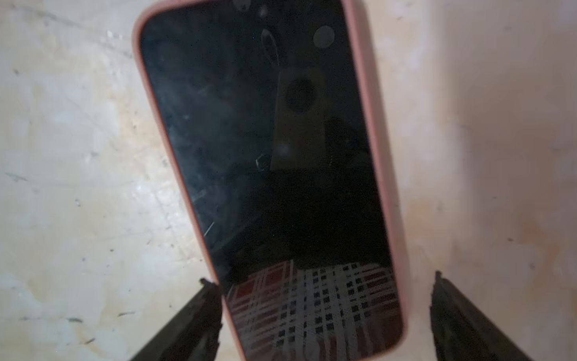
The distance from point [568, 355] to the phone @ [269, 127] is 19.2 cm.
Measured from the camera, point [427, 181] is 10.9 cm away.
Of point [244, 26] and point [568, 355], the lower depth value goes to point [244, 26].
The phone @ [269, 127] has a depth from the camera of 10.1 cm.
Comparing point [251, 128] and point [538, 314], the more distant object is point [538, 314].
Point [125, 54] has a depth from the camera of 10.2 cm.
In camera coordinates, point [325, 321] has a depth of 12.3 cm.
